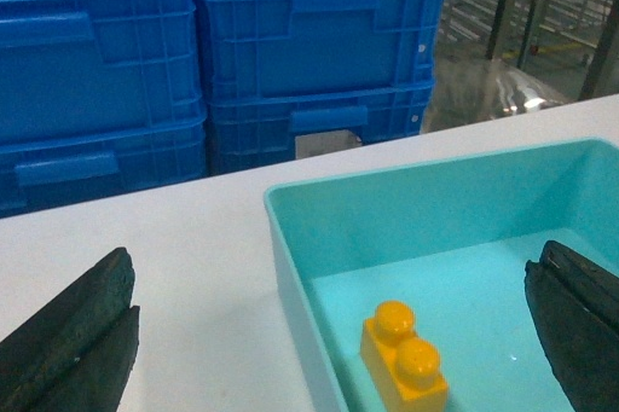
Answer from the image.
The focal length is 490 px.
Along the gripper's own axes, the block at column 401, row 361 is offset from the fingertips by 6 cm to the right, 18 cm down and 11 cm forward.
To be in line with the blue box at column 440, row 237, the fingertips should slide 12 cm to the right.
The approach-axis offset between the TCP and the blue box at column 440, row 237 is 26 cm.
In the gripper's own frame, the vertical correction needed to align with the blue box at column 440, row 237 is 22 cm down.
